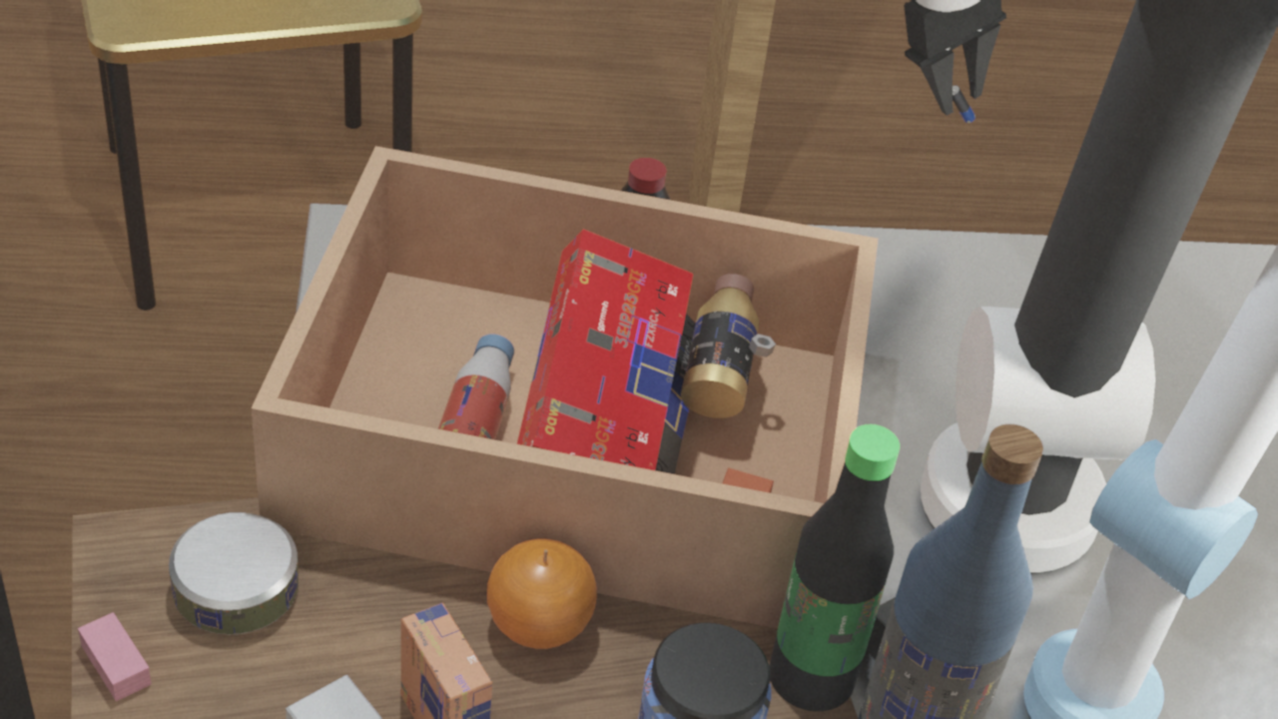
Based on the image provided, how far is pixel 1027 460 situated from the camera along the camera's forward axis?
0.971 m

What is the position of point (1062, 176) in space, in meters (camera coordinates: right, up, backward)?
(0.728, 0.315, -3.071)

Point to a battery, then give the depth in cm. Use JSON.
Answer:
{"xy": [962, 105], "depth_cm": 156.4}

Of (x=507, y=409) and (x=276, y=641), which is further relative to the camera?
(x=507, y=409)

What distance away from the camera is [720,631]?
1.116 metres

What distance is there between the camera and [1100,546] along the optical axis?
133.9cm

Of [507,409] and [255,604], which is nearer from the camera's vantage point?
[255,604]

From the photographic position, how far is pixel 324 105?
3016mm

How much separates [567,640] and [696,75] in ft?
6.921

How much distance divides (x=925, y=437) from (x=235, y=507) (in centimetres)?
53.1

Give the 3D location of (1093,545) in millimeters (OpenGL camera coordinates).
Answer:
(340, -139, -1339)

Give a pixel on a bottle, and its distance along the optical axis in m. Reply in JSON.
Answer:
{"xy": [838, 580], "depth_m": 1.110}

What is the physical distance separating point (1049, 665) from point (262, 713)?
52.5cm

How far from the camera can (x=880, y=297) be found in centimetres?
152.2

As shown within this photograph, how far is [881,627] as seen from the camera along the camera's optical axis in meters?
1.220

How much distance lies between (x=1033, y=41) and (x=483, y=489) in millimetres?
2427

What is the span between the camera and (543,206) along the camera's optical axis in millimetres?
1402

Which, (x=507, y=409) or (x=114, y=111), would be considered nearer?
(x=507, y=409)

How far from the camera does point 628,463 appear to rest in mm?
1223
